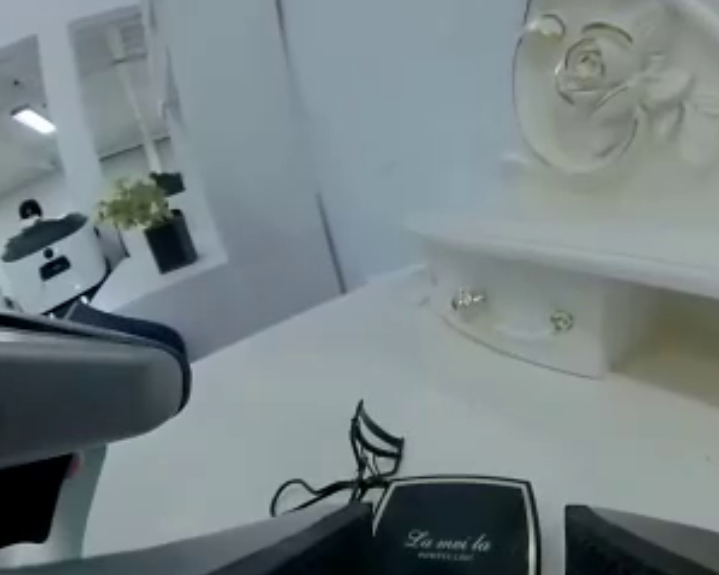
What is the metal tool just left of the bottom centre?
An eyelash curler.
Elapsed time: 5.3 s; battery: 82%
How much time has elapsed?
The elapsed time is 5.3 s.
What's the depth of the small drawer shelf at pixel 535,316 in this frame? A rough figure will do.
20 cm
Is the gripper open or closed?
It's open.
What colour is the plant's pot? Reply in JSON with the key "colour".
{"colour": "black"}
